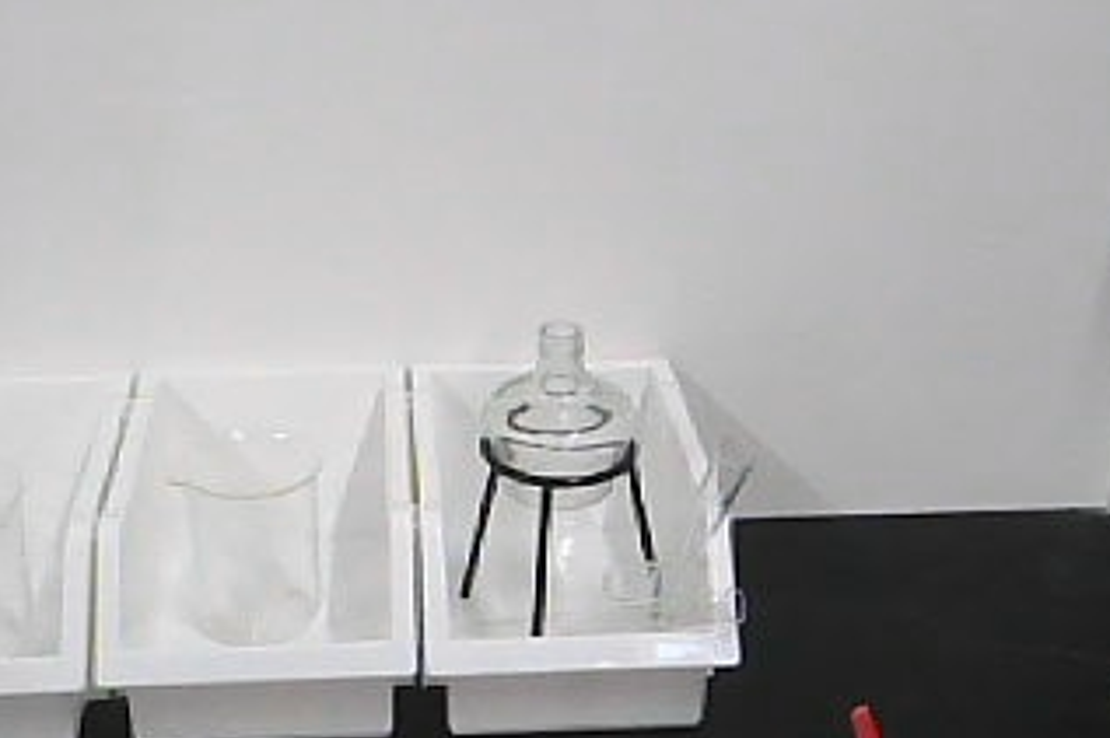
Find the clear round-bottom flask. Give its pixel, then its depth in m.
(555, 438), 0.898 m
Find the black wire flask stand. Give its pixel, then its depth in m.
(540, 529), 1.038 m
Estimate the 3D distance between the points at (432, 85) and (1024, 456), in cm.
43.6
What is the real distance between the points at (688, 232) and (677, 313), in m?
0.050
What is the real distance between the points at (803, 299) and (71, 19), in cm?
44.2
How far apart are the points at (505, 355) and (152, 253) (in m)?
0.214
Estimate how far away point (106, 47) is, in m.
0.928
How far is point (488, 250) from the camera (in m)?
0.996
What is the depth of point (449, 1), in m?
0.936
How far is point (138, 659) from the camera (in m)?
0.825
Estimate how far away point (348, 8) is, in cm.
93.4
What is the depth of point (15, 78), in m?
0.933
